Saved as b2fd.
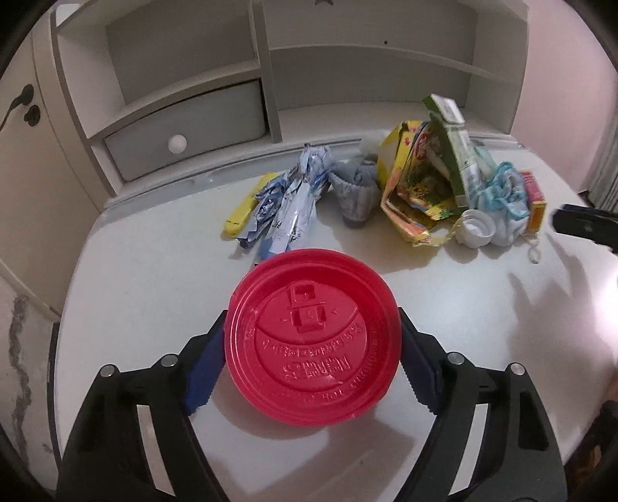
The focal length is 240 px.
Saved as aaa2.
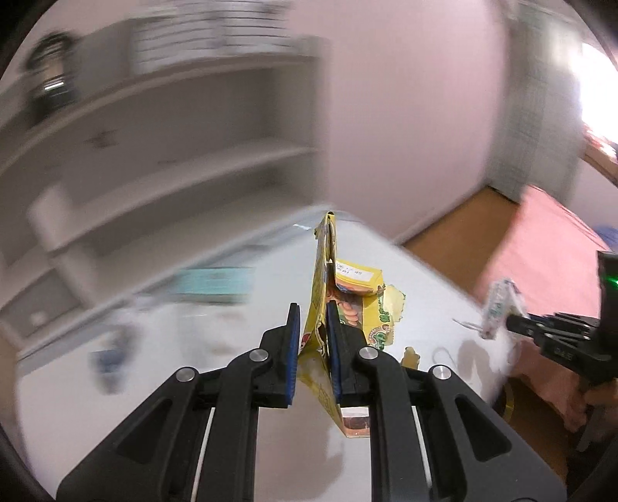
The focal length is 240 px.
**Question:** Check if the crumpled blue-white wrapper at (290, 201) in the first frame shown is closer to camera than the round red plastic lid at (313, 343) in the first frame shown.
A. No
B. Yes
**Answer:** A. No

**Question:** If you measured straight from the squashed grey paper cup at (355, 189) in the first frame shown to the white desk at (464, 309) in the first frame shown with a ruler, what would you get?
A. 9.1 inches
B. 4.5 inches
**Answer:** B. 4.5 inches

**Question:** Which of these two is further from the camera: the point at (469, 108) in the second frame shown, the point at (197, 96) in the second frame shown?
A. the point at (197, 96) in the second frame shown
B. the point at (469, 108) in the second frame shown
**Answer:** B. the point at (469, 108) in the second frame shown

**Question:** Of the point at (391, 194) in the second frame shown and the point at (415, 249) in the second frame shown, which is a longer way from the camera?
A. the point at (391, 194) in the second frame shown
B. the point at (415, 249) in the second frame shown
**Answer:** B. the point at (415, 249) in the second frame shown

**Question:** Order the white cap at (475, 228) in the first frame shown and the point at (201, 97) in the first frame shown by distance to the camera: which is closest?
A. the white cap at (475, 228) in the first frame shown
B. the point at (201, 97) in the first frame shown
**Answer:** A. the white cap at (475, 228) in the first frame shown

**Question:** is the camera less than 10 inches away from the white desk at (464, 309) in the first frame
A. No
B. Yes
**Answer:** B. Yes

